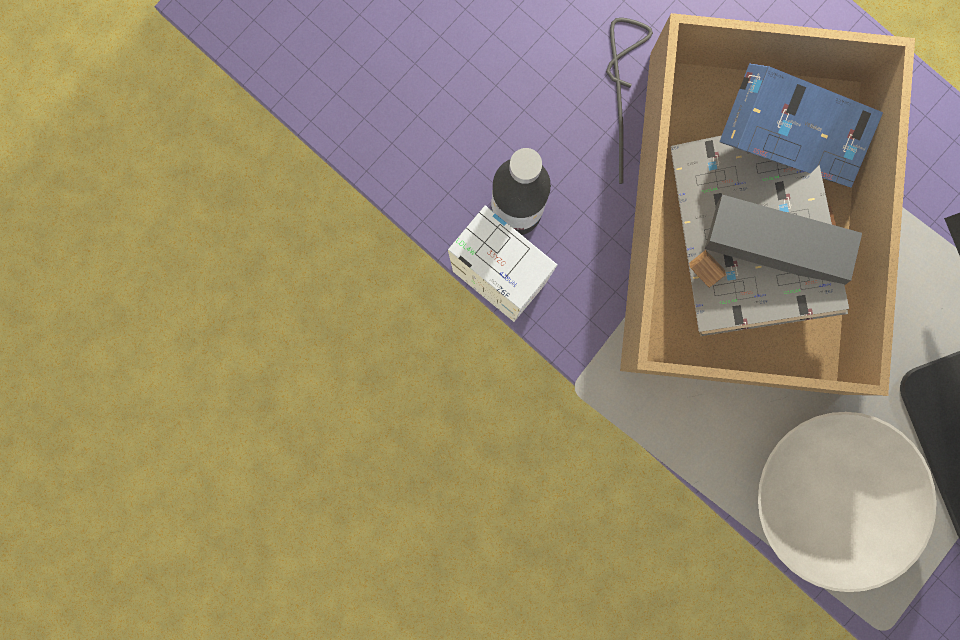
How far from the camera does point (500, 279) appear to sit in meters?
0.913

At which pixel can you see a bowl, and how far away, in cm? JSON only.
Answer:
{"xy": [847, 501], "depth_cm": 106.7}

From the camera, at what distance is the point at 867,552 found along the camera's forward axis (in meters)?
1.049

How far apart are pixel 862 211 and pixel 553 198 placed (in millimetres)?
350

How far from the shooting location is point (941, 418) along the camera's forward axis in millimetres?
1068

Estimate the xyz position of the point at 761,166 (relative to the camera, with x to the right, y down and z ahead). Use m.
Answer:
(0.314, -0.171, 1.040)

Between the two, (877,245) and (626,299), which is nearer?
(877,245)

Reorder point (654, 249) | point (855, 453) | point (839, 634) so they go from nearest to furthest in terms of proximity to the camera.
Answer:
point (654, 249) < point (855, 453) < point (839, 634)

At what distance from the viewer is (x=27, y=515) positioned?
1.871 metres

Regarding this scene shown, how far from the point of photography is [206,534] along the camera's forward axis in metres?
1.868

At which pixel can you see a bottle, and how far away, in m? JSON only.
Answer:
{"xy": [521, 190], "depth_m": 0.912}

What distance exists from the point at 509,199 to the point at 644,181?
0.193 metres

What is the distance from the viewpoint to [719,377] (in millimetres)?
962

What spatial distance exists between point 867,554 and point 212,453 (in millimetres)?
1282

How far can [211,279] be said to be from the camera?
1904 mm

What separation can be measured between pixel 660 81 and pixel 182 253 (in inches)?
47.74

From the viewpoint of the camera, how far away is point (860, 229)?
3.464 ft

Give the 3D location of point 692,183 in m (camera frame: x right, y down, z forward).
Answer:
(0.242, -0.155, 1.059)

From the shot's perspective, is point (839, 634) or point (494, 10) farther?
point (839, 634)
